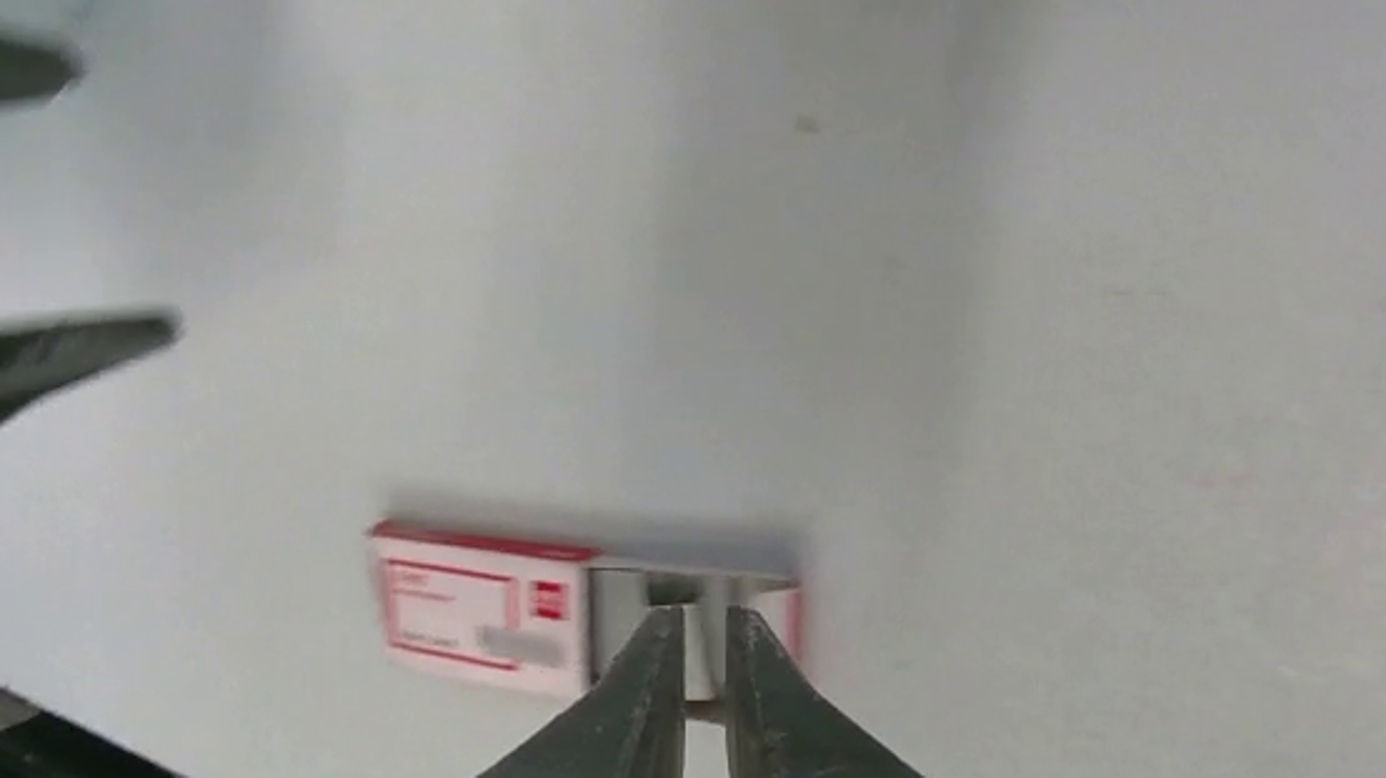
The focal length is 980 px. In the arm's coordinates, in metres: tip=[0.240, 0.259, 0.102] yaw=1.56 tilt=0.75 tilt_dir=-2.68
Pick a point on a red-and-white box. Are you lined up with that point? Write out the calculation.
Red-and-white box: pixel (531, 616)
Going straight down, the gripper lands at: (853, 509)
Error right in the picture: about -0.082 m
Error up in the picture: about -0.034 m
Picture right, in the arm's axes = (cos(yaw), sin(yaw)) = (cos(1.56), sin(1.56)) = (0.011, 1.000)
Picture up, in the arm's axes = (-sin(yaw), cos(yaw)) = (-1.000, 0.011)
Move = error right * picture right + error up * picture up = -0.082 * (0.011, 1.000) + (-0.034) * (-1.000, 0.011) = (0.033, -0.082) m
Target = tip + move = (0.240, 0.259) + (0.033, -0.082) = (0.273, 0.177) m
Distance to move = sqrt(0.033^2 + (-0.082)^2) = 0.088 m
Lined up (within 0.02 m)? 0.088 >= 0.02, so no
